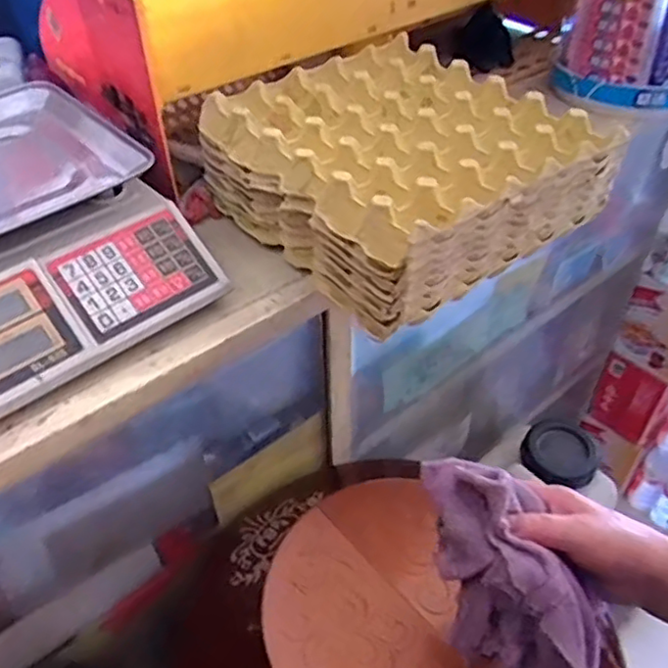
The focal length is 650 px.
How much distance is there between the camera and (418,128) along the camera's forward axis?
1.968ft

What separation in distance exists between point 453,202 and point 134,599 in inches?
20.39

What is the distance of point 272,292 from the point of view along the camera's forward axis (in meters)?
0.587

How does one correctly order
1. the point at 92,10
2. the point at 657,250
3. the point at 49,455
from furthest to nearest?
the point at 657,250 > the point at 92,10 > the point at 49,455

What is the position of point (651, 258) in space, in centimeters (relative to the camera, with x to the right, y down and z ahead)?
(53.1, -12.7, 107.8)

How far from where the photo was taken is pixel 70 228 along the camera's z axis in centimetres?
54.4

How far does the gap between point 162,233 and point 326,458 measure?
0.333 metres

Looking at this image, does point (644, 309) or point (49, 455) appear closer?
point (49, 455)

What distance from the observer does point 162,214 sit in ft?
1.834

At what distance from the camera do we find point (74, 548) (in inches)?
22.84

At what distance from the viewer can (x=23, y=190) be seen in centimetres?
55.9

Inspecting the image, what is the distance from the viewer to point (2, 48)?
1952mm

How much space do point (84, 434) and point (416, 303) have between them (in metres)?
0.273

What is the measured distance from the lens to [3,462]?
0.462 metres

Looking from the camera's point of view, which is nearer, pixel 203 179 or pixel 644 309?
pixel 203 179

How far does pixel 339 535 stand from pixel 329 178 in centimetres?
31.2

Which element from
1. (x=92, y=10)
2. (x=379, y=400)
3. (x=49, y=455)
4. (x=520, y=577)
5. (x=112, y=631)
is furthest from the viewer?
(x=379, y=400)

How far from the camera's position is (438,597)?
0.525 meters

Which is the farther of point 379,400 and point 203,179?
point 379,400

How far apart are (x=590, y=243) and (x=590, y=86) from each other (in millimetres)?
217

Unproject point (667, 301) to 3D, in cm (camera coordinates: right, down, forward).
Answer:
(57.7, -5.7, 111.7)

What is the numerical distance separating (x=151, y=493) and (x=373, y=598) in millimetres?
228

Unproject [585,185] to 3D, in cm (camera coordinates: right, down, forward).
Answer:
(21.7, -12.8, 55.7)
